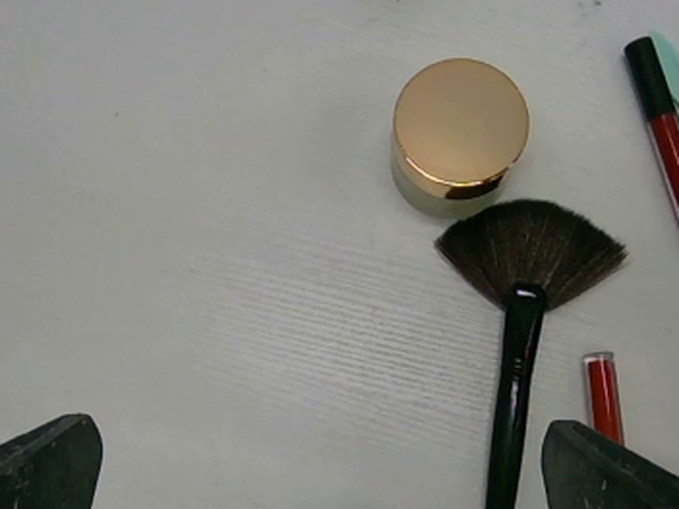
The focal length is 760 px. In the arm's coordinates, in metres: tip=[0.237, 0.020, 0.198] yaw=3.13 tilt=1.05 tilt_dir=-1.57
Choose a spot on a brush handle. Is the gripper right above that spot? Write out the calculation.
Brush handle: pixel (525, 306)
Where the gripper would land: (344, 457)
Gap right in the image: about 0.077 m
Gap up in the image: about 0.065 m
Image right, in the arm's axes = (cos(yaw), sin(yaw)) = (cos(3.13), sin(3.13)) = (-1.000, 0.012)
Image up, in the arm's axes = (-sin(yaw), cos(yaw)) = (-0.012, -1.000)
Move = gap right * image right + gap up * image up = 0.077 * (-1.000, 0.012) + 0.065 * (-0.012, -1.000) = (-0.078, -0.064) m
Target = tip + move = (0.237, 0.020) + (-0.078, -0.064) = (0.159, -0.044) m
Distance to move = sqrt((-0.078)^2 + (-0.064)^2) = 0.101 m
Lined up (within 0.02 m)? 0.101 >= 0.02, so no
